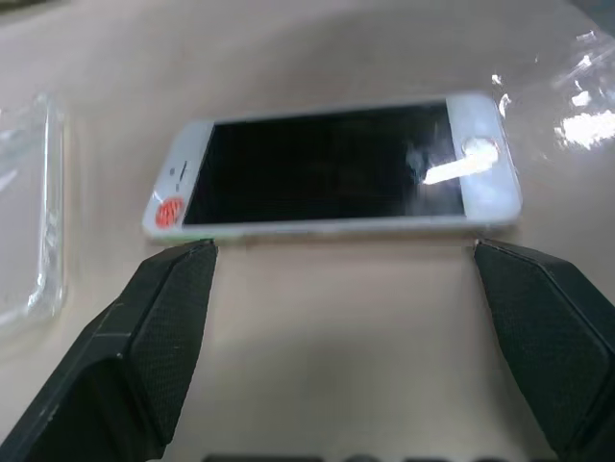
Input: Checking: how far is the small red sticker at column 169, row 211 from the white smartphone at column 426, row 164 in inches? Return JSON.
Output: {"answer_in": 3.3}
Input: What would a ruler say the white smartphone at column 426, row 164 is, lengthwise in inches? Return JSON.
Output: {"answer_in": 4.6}
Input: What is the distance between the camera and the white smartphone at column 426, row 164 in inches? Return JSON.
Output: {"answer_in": 4.5}
